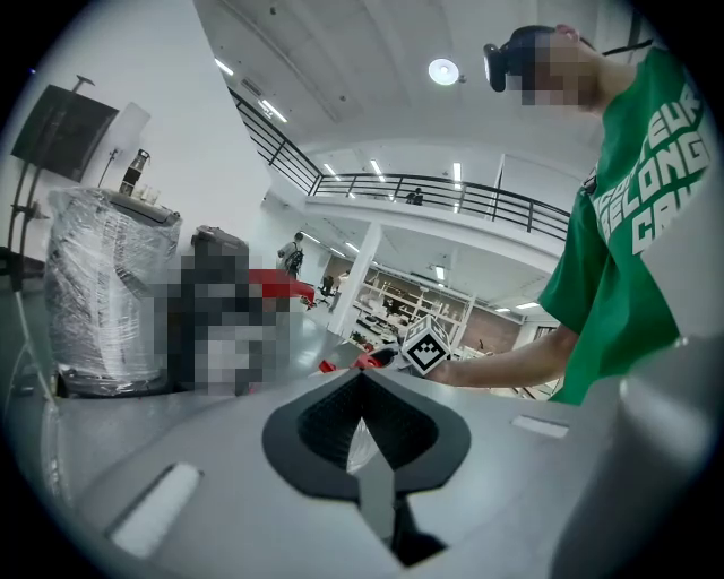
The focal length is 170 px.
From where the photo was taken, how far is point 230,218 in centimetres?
182.2

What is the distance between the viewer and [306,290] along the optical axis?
7.889 ft

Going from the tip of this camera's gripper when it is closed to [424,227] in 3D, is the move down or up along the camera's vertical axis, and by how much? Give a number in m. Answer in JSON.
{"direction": "up", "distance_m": 1.052}

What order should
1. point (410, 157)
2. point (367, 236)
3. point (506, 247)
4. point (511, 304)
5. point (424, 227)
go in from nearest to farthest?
point (506, 247), point (424, 227), point (367, 236), point (511, 304), point (410, 157)

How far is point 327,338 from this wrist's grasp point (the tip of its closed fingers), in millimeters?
3175

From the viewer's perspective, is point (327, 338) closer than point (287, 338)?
No

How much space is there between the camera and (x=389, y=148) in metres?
4.809

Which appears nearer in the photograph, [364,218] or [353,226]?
[364,218]

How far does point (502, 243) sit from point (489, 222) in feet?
1.310

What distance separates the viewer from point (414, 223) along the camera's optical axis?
114.08 inches

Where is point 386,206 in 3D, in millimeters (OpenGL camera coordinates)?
(458, 1520, -3114)

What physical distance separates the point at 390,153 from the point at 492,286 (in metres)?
5.433

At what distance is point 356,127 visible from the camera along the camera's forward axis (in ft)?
13.527

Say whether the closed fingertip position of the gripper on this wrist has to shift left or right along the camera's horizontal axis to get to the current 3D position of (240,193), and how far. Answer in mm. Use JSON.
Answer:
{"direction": "left", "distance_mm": 1603}

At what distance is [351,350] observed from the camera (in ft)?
9.828

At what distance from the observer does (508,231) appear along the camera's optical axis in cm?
210.6

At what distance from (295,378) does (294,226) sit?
5.430 metres

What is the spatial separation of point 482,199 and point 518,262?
4.794 feet

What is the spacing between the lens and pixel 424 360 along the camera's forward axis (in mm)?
276

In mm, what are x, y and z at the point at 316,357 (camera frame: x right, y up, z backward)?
(-623, -982, -2164)

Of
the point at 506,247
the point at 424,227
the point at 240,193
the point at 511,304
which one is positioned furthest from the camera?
the point at 511,304

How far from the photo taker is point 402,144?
150.89 inches

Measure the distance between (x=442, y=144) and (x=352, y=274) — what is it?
155.73 inches

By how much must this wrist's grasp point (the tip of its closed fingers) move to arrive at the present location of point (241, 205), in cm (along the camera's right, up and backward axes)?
(-161.7, 112.0, -177.5)

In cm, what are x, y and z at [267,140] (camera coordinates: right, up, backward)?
(-215.5, 328.8, -290.6)

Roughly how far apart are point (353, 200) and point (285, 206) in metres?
2.903

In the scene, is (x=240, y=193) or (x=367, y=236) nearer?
(x=240, y=193)
